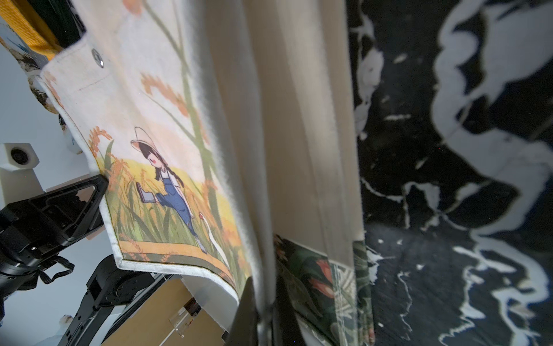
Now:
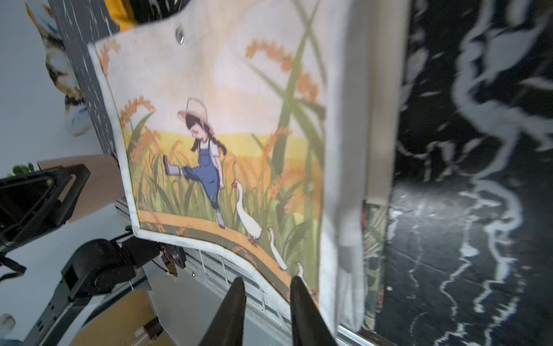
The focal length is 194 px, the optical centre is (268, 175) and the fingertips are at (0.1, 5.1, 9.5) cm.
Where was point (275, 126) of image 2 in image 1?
[202, 175]
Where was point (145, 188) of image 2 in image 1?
[123, 217]
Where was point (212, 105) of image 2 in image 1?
[153, 137]
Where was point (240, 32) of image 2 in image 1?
[128, 62]
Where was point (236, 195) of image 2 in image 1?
[206, 227]
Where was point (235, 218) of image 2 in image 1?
[212, 247]
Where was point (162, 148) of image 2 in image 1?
[133, 176]
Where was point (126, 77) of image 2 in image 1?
[76, 108]
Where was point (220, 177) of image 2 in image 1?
[188, 207]
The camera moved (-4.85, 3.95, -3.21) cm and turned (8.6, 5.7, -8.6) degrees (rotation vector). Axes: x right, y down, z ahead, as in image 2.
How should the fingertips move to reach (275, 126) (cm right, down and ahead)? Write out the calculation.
Match in image 1: (202, 175)
Lens distortion: small
Without the rotation = (202, 175) rotated by (-8.6, -5.7, 8.6) degrees = (178, 193)
Parallax in x = 178 - 275 = -97 px
Pixels from centre = 178 - 268 = -90 px
Depth = (focal length * move right - pixels from centre * move ahead) / parallax = (194 * (-4.85) - (-90) * (-3.21)) / (-97) = (-940.9 - 288.9) / (-97) = -1229.8 / (-97) = 12.7 cm
Right of the camera: about 0.4 cm
Down from the camera: about -3.0 cm
From the fingertips = (right, down, depth) - fingertips = (0.4, -3.0, 12.7) - (0.1, 5.1, 9.5) = (0.3, -8.1, 3.2) cm
Is that point where the fingertips would close? no
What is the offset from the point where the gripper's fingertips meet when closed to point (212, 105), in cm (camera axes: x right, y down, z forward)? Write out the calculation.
Match in image 1: (153, 137)
Lens distortion: small
Without the rotation = (153, 137) rotated by (-8.6, -5.7, 8.6) degrees = (134, 146)
Parallax in x = 134 - 212 = -78 px
Pixels from centre = 134 - 268 = -134 px
Depth = (focal length * move right - pixels from centre * move ahead) / parallax = (194 * (-4.85) - (-134) * (-3.21)) / (-78) = (-940.9 - 430.14) / (-78) = -1371.04 / (-78) = 17.6 cm
Right of the camera: about -5.1 cm
Down from the camera: about -5.9 cm
From the fingertips = (right, down, depth) - fingertips = (-5.1, -5.9, 17.6) - (0.1, 5.1, 9.5) = (-5.2, -11.0, 8.1) cm
Is that point where the fingertips would close? no
